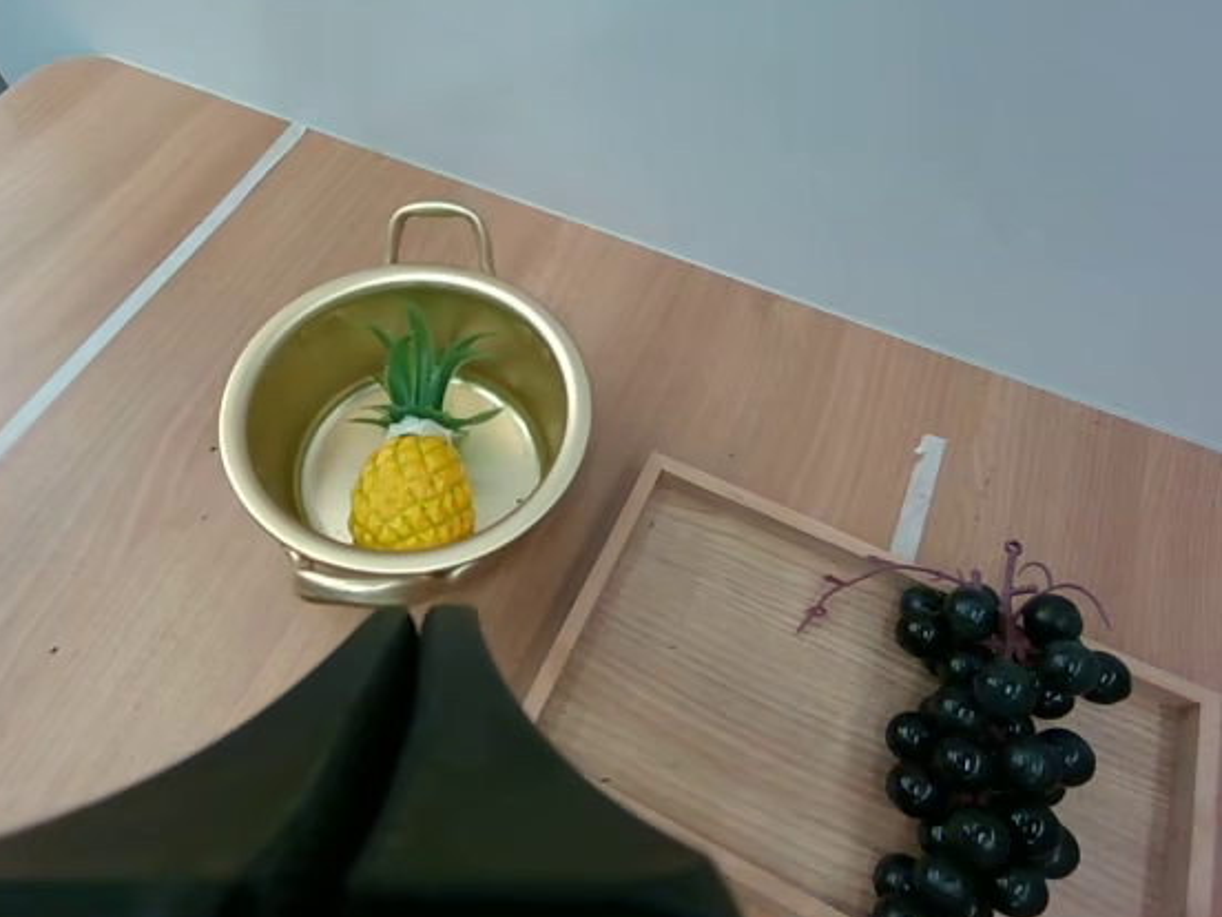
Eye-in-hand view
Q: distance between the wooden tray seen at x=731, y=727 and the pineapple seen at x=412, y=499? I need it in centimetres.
Roughly 16.9 centimetres.
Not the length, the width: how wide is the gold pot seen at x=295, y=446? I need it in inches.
Just about 6.4 inches.
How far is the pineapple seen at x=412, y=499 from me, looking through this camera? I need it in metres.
Around 0.373 metres.
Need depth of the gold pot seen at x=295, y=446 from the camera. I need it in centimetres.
Its depth is about 43.8 centimetres.
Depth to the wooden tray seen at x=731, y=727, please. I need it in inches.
The depth is 14.6 inches.
